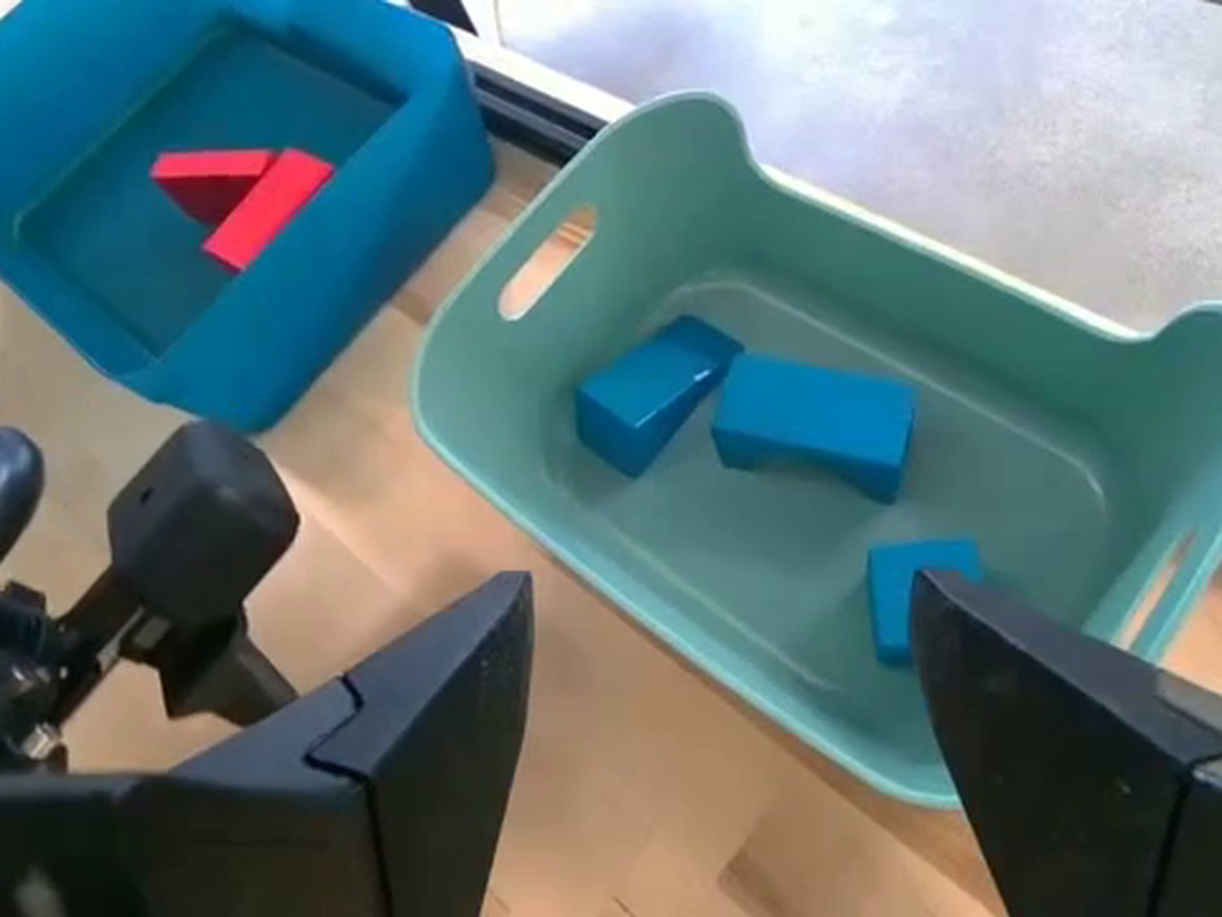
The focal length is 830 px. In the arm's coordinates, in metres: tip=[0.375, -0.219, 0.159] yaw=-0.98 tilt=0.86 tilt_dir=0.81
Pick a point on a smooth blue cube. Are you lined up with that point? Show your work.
Smooth blue cube: pixel (821, 416)
Spot straight below the gripper: (793, 715)
Gap right in the picture ≈ 0.012 m
Gap up in the picture ≈ 0.098 m
Picture right, in the arm's axes = (cos(yaw), sin(yaw)) = (cos(-0.98), sin(-0.98)) = (0.557, -0.830)
Picture up, in the arm's axes = (-sin(yaw), cos(yaw)) = (0.830, 0.557)
Move = gap right · picture right + gap up · picture up = 0.012 · (0.557, -0.830) + 0.098 · (0.830, 0.557) = (0.088, 0.045) m
New position = tip + move = (0.375, -0.219) + (0.088, 0.045) = (0.463, -0.174) m
Length of the move = √(0.088² + 0.045²) = 0.099 m
Lined up (within 0.02 m)? 0.099 ≥ 0.02, so no
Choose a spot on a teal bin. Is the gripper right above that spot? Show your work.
Teal bin: pixel (1098, 434)
Spot straight below the gripper: (793, 715)
Gap right in the picture ≈ 0.096 m
Gap up in the picture ≈ 0.092 m
Picture right, in the arm's axes = (cos(yaw), sin(yaw)) = (cos(-0.98), sin(-0.98)) = (0.557, -0.830)
Picture up, in the arm's axes = (-sin(yaw), cos(yaw)) = (0.830, 0.557)
Move = gap right · picture right + gap up · picture up = 0.096 · (0.557, -0.830) + 0.092 · (0.830, 0.557) = (0.130, -0.028) m
New position = tip + move = (0.375, -0.219) + (0.130, -0.028) = (0.505, -0.247) m
Length of the move = √(0.130² + (-0.028)²) = 0.133 m
Lined up (within 0.02 m)? 0.133 ≥ 0.02, so no
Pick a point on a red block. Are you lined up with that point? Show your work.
Red block: pixel (299, 174)
Spot straight below the gripper: (793, 715)
Gap right in the picture ≈ -0.199 m
Gap up in the picture ≈ 0.242 m
Picture right, in the arm's axes = (cos(yaw), sin(yaw)) = (cos(-0.98), sin(-0.98)) = (0.557, -0.830)
Picture up, in the arm's axes = (-sin(yaw), cos(yaw)) = (0.830, 0.557)
Move = gap right · picture right + gap up · picture up = -0.199 · (0.557, -0.830) + 0.242 · (0.830, 0.557) = (0.090, 0.300) m
New position = tip + move = (0.375, -0.219) + (0.090, 0.300) = (0.465, 0.081) m
Length of the move = √(0.090² + 0.300²) = 0.313 m
Lined up (within 0.02 m)? 0.313 ≥ 0.02, so no
